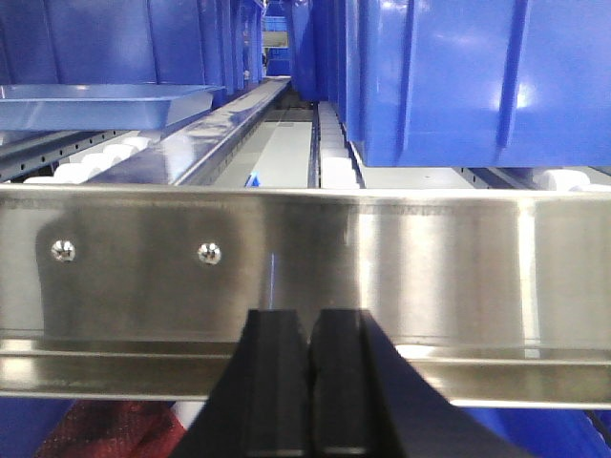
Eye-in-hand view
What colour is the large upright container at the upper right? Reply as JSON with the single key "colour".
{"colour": "blue"}
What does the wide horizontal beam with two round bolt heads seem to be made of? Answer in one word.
Metal
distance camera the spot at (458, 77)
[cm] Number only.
30
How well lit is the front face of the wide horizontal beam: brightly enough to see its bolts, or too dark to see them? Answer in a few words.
Bright enough to see them
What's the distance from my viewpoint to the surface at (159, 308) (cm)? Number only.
20
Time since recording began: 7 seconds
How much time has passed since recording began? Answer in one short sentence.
7 seconds have passed since recording began.
